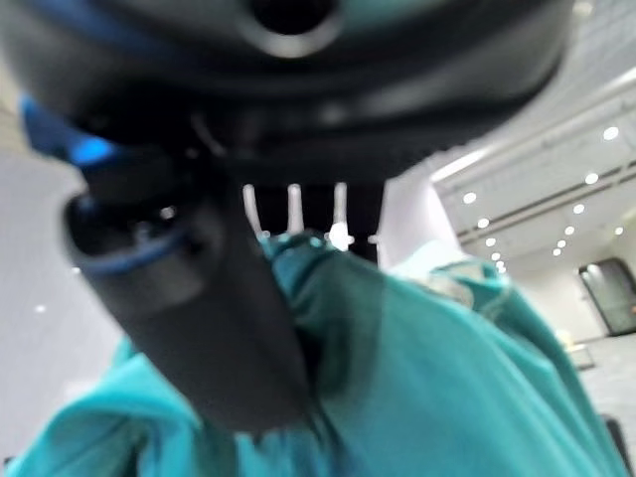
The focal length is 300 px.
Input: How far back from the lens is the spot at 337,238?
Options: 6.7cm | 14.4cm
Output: 14.4cm
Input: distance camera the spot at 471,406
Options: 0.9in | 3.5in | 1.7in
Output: 3.5in
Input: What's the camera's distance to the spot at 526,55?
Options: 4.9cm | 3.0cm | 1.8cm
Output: 4.9cm
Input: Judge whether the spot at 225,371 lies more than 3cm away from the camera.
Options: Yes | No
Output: Yes
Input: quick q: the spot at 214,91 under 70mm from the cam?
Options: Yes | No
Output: Yes
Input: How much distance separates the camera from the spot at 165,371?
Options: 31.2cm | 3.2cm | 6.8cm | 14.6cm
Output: 6.8cm
